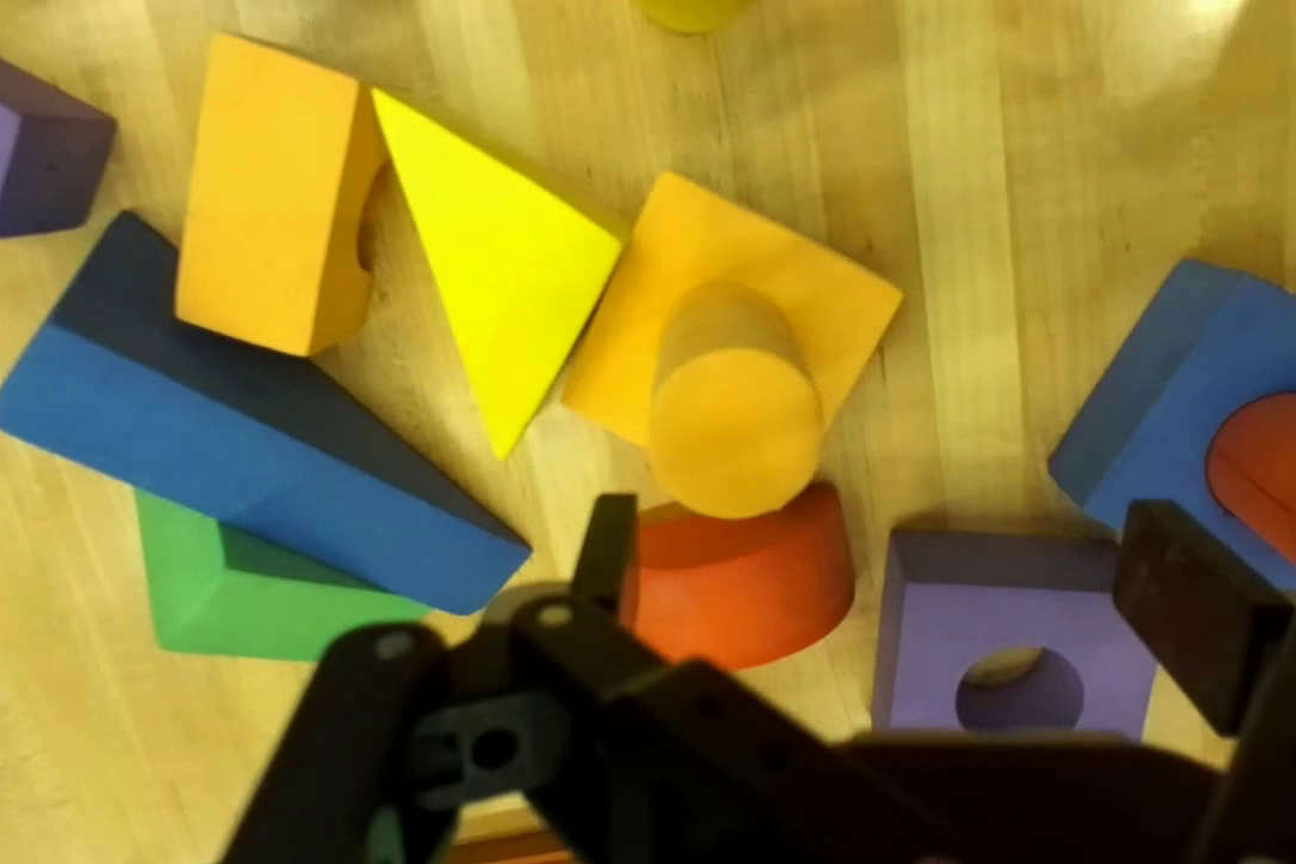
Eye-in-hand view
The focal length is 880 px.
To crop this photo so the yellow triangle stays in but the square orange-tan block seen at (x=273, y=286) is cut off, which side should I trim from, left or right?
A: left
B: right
A
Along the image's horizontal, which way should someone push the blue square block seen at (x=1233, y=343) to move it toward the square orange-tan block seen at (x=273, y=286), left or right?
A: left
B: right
A
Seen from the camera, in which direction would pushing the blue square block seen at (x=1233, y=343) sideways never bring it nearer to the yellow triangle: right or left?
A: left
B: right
B
